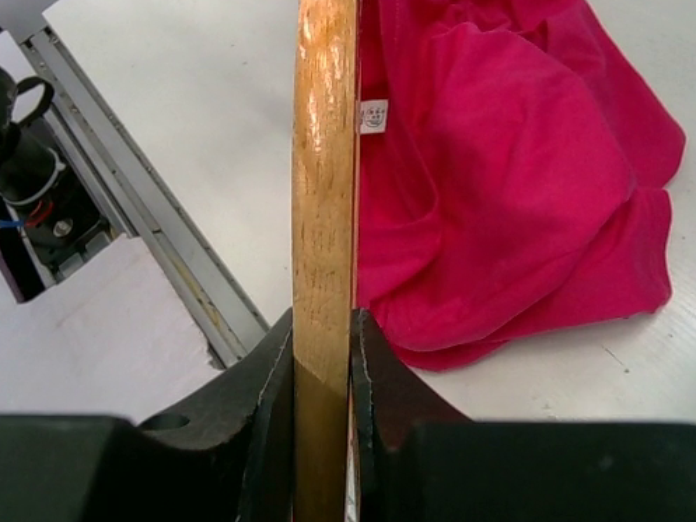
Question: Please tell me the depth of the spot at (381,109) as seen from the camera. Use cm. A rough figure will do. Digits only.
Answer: 40

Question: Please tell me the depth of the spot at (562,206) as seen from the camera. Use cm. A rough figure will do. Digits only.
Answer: 31

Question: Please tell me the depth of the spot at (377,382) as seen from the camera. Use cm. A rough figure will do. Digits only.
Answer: 9

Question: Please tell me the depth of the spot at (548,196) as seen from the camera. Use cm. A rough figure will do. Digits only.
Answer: 31

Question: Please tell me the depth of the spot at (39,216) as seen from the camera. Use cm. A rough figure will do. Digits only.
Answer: 52

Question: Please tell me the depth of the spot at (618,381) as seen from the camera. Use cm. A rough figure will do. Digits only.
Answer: 33

